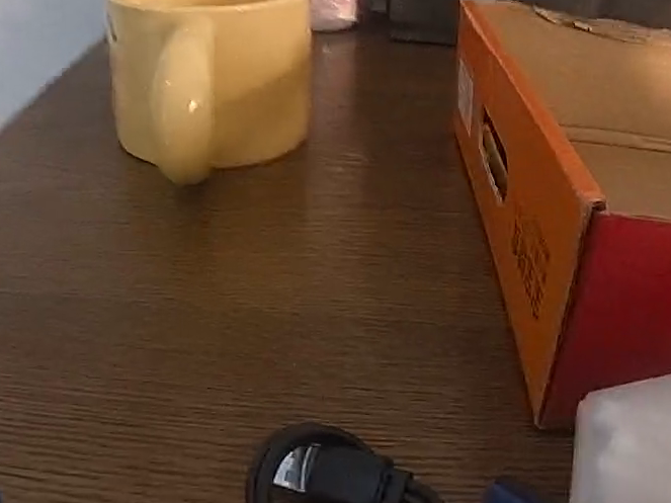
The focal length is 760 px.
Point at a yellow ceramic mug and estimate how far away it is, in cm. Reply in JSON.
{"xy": [211, 50], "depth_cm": 28.7}
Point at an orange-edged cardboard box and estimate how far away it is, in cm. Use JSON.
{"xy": [644, 172], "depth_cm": 34.0}
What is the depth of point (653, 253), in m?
0.159
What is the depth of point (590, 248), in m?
0.164
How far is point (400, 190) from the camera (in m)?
0.324
